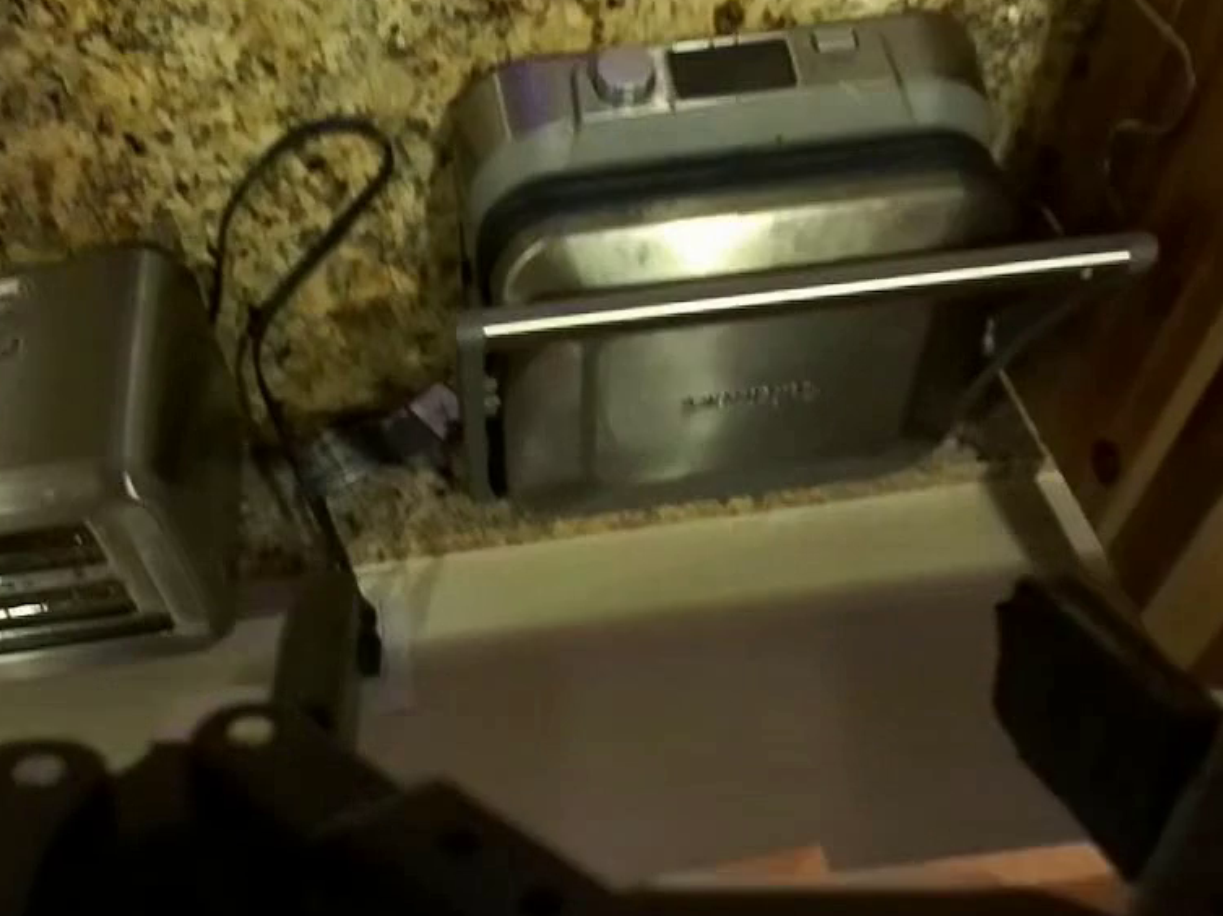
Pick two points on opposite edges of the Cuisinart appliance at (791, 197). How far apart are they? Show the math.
True size: about 26.2 cm
Edges: (773, 34), (823, 479)
Apparent size = sqrt((823 - 773)^2 + (479 - 34)^2) = 448 px
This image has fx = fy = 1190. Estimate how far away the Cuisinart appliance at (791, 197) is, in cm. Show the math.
Depth = focal length * true size / apparent size = 1190 * 26.2 / 448 = 69.6 cm
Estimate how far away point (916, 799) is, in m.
0.72
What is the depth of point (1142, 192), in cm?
66.0
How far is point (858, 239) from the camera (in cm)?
61.9
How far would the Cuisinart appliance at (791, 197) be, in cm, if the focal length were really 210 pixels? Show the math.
Depth = focal length * true size / apparent size = 210 * 26.2 / 448 = 12.3 cm
